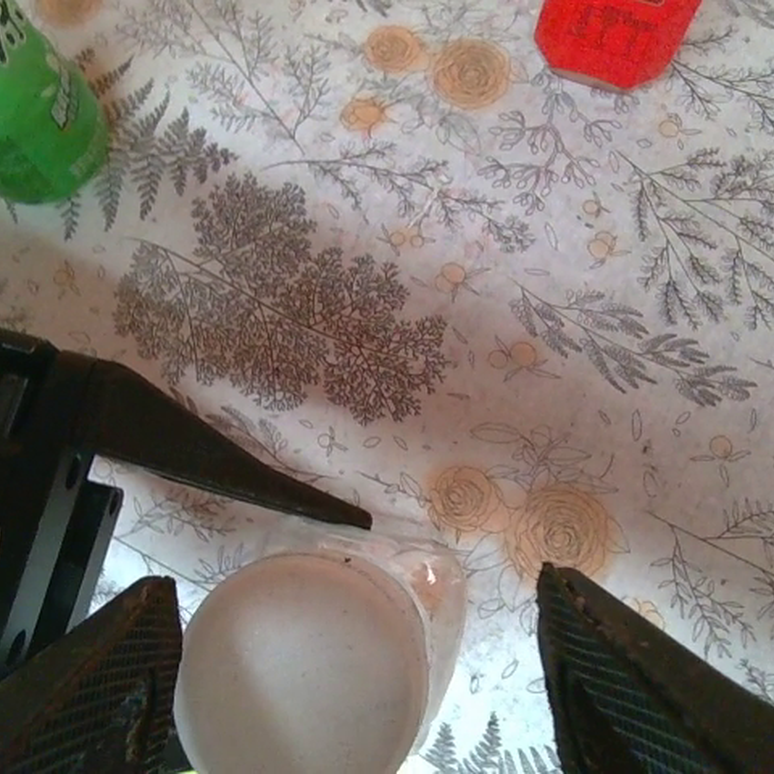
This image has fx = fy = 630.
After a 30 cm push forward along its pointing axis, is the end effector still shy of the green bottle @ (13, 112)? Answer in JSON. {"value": false}
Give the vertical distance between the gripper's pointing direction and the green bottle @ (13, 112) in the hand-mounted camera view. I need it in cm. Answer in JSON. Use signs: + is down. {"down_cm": -6.0}
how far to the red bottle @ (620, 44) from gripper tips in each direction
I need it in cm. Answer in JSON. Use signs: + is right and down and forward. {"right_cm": 11.5, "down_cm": -8.5, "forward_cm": 23.4}
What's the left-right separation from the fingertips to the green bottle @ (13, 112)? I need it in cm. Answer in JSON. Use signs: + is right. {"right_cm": -13.4}
